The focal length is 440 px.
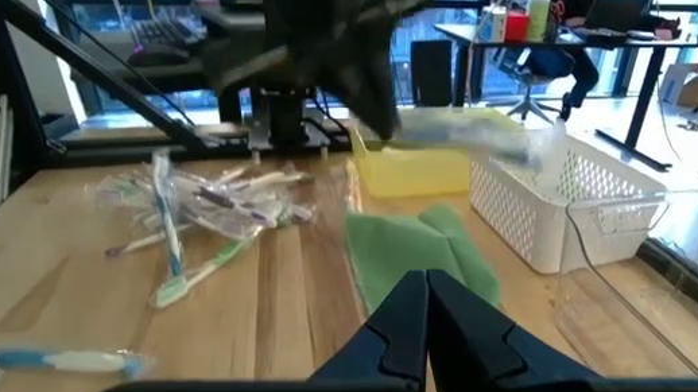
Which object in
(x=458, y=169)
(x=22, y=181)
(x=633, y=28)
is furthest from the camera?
(x=633, y=28)

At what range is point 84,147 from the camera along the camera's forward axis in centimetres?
70.3

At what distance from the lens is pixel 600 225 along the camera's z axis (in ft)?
1.272

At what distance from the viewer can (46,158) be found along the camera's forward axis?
2.183ft

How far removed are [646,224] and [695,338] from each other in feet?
0.375

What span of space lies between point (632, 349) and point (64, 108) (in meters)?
3.664

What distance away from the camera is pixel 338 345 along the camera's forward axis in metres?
0.353

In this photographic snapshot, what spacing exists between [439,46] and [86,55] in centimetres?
289.3

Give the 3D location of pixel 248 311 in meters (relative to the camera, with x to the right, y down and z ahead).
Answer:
(-0.087, 0.102, 0.392)

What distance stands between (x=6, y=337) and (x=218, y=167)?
1.128 ft

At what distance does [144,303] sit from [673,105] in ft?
14.771

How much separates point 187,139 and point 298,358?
0.450 metres

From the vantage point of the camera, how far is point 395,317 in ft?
0.248

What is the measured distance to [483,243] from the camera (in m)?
0.478

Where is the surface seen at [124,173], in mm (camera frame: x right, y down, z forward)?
(-317, -32, 656)

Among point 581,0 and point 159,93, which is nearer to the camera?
point 159,93

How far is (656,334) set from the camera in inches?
13.64

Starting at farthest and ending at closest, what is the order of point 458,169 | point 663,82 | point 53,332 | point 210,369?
point 663,82 → point 458,169 → point 53,332 → point 210,369

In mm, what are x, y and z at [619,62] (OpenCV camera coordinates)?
(2319, -1148, 3576)

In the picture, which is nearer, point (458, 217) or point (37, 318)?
point (37, 318)

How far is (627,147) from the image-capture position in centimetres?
301.4

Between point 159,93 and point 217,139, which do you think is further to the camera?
point 159,93

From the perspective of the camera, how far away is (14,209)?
0.562 metres
